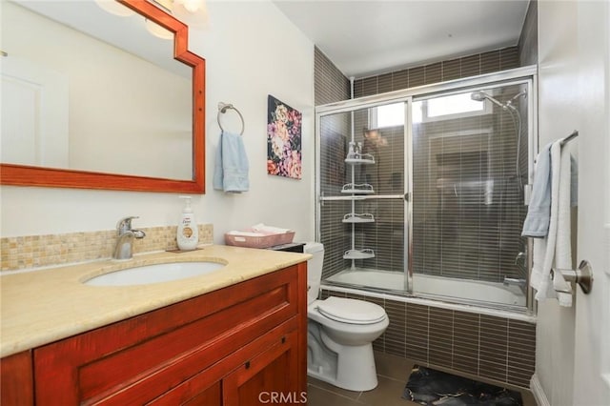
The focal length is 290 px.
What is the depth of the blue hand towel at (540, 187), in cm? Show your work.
Edge pixels: (551, 143), (533, 238)
Physical size ≈ 39.0 cm
Size in pixels = √((551 - 533)² + (238 - 143)²) = 97 px
Depth = focal length × physical size / size in pixels = 290 × 39.0 / 97 = 116.6 cm
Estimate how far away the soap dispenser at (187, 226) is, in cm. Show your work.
Edge pixels: (187, 195), (187, 250)
Physical size ≈ 24.3 cm
Size in pixels = 250 - 195 = 55 px
Depth = focal length × physical size / size in pixels = 290 × 24.3 / 55 = 128.1 cm
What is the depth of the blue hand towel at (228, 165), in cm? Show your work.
Edge pixels: (231, 132), (230, 192)
Physical size ≈ 31.9 cm
Size in pixels = √((231 - 230)² + (192 - 132)²) = 60 px
Depth = focal length × physical size / size in pixels = 290 × 31.9 / 60 = 154.2 cm
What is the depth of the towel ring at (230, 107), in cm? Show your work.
Edge pixels: (222, 101), (222, 131)
Physical size ≈ 16.3 cm
Size in pixels = 131 - 101 = 30 px
Depth = focal length × physical size / size in pixels = 290 × 16.3 / 30 = 157.6 cm
